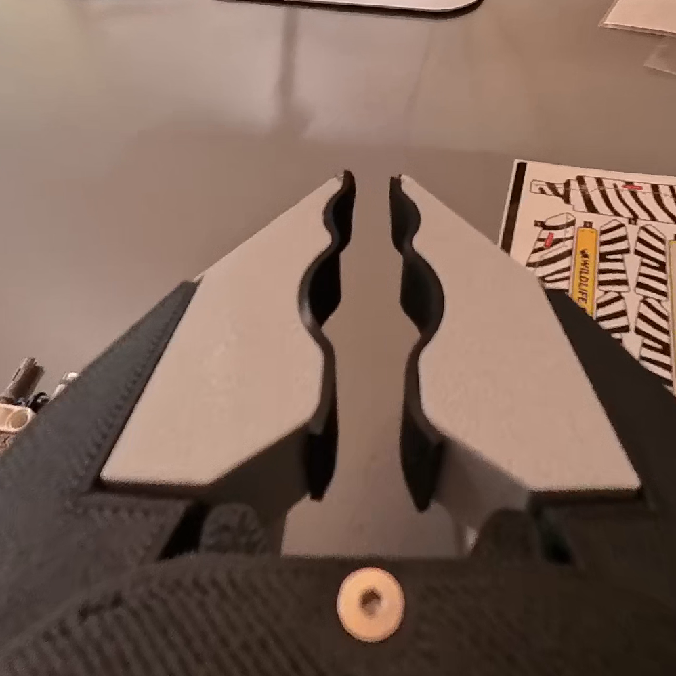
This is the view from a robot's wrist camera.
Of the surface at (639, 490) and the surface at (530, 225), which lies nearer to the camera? The surface at (639, 490)
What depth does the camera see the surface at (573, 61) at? 0.287 m
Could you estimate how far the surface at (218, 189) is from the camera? 0.271 m
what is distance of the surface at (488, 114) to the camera 0.272 m
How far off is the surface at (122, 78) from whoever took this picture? 0.342 m
